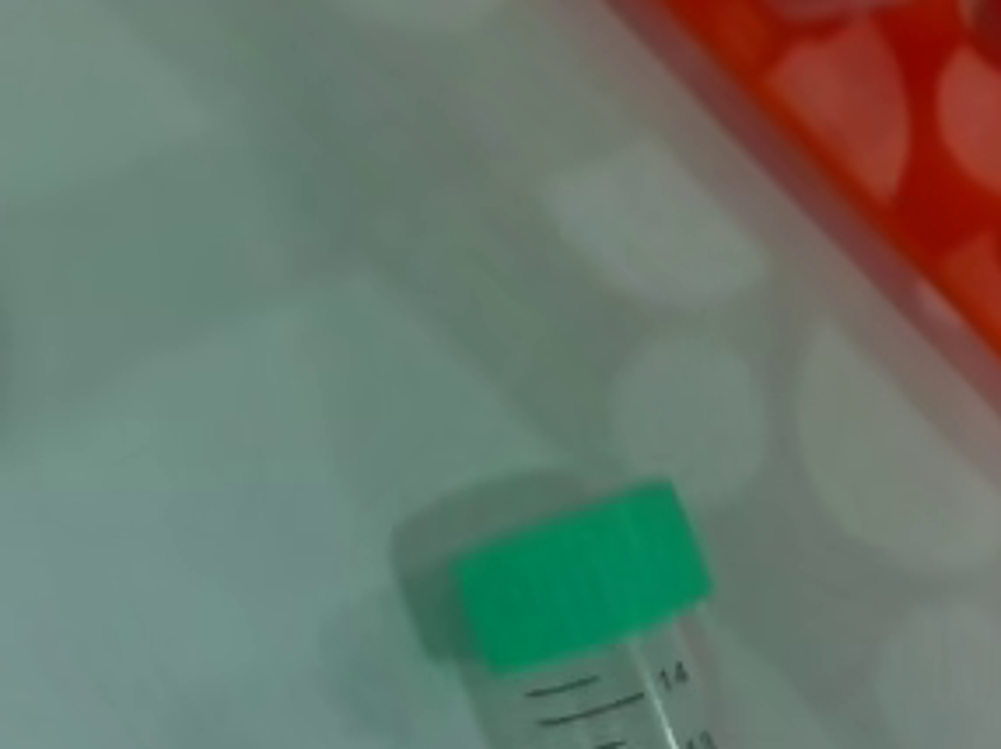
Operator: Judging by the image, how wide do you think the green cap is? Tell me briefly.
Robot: Roughly 1.2 centimetres.
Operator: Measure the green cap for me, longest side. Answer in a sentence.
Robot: It's about 2.1 centimetres long.
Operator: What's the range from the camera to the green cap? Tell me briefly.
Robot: 17.8 centimetres.
